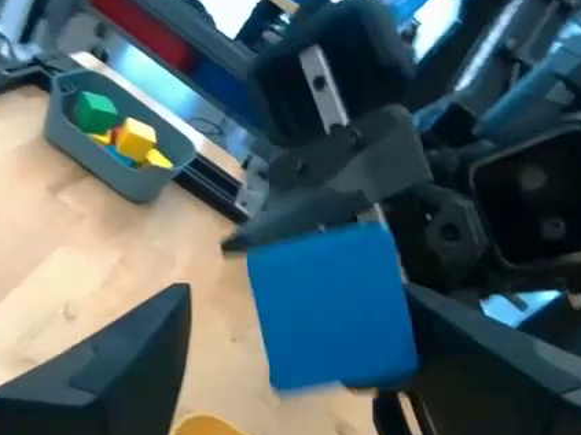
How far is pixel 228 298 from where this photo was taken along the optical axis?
0.45 m

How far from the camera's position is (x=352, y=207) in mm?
139

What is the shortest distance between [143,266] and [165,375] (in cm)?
33.8

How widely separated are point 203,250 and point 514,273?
35.8 cm

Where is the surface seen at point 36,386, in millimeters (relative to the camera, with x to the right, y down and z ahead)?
(-35, 23, 57)

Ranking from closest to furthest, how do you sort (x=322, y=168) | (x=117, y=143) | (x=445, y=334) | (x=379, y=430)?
1. (x=445, y=334)
2. (x=322, y=168)
3. (x=379, y=430)
4. (x=117, y=143)

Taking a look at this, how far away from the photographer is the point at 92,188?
435mm

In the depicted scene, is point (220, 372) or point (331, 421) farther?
point (331, 421)

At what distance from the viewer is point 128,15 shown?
206.3cm

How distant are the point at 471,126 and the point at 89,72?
1.346 ft

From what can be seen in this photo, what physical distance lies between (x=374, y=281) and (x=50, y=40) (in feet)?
8.52

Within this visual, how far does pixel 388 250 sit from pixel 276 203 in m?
0.07

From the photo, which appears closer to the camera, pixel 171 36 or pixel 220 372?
pixel 220 372

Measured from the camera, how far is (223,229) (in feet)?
1.76

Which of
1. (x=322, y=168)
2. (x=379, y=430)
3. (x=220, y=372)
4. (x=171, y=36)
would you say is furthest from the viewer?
(x=171, y=36)

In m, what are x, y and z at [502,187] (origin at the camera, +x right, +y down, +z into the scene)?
(0.077, -0.011, 0.170)

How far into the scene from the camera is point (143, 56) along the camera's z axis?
2.58 m

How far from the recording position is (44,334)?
0.29 m

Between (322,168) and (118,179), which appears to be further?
(118,179)

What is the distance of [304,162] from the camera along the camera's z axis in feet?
0.56

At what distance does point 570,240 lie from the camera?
159 mm

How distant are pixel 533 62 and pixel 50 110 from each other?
0.41 metres

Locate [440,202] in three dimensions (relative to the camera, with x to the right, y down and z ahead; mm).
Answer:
(55, -5, 170)
